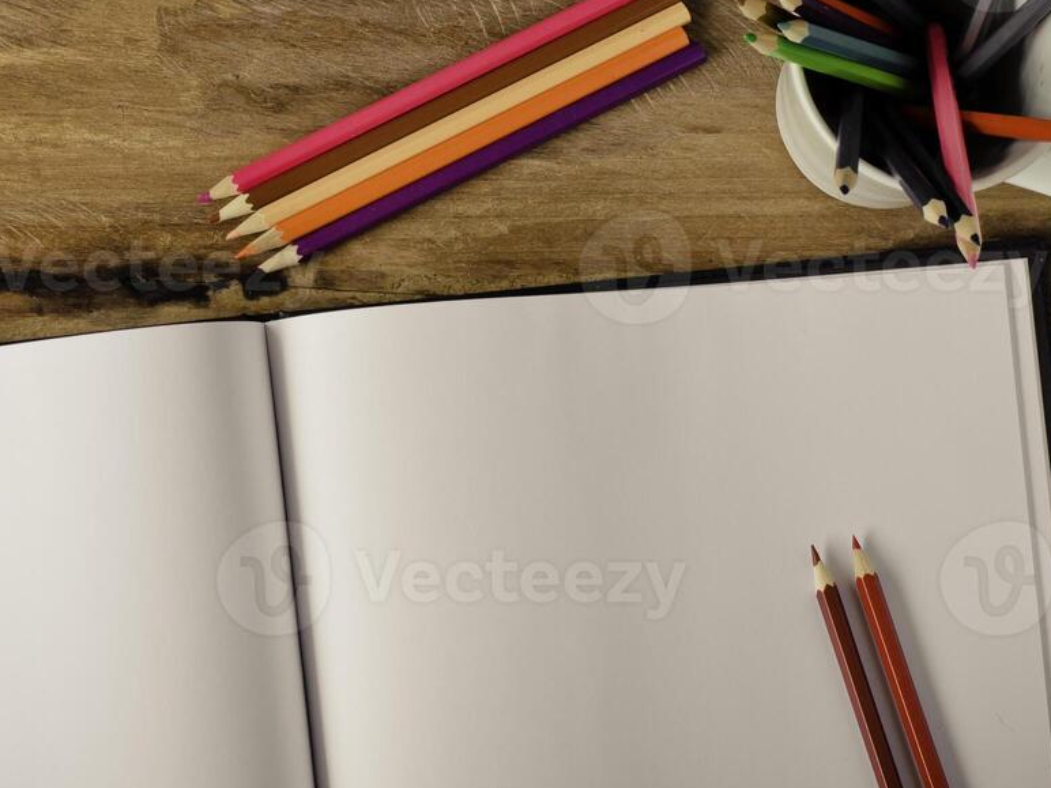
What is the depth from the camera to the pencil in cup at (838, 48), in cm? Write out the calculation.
Edges: (779, 25), (913, 68)
Actual size parallel to the image plane ≈ 5.7 cm
Size in the image = √((913 - 779)² + (68 - 25)²) = 141 px
Focal length ≈ 1180 px
Depth = focal length · actual size / size in the image = 1180 · 5.7 / 141 = 47.7 cm
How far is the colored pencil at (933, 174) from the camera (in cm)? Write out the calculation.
Edges: (877, 112), (981, 255)
Actual size parallel to the image plane ≈ 7.2 cm
Size in the image = √((981 - 877)² + (255 - 112)²) = 177 px
Depth = focal length · actual size / size in the image = 1180 · 7.2 / 177 = 48.0 cm
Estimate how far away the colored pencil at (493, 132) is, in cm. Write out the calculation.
Edges: (255, 258), (682, 28)
Actual size parallel to the image plane ≈ 23.6 cm
Size in the image = √((682 - 255)² + (258 - 28)²) = 485 px
Depth = focal length · actual size / size in the image = 1180 · 23.6 / 485 = 57.4 cm
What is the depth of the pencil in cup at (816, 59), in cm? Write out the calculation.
Edges: (744, 37), (907, 90)
Actual size parallel to the image plane ≈ 6.9 cm
Size in the image = √((907 - 744)² + (90 - 37)²) = 171 px
Depth = focal length · actual size / size in the image = 1180 · 6.9 / 171 = 47.6 cm
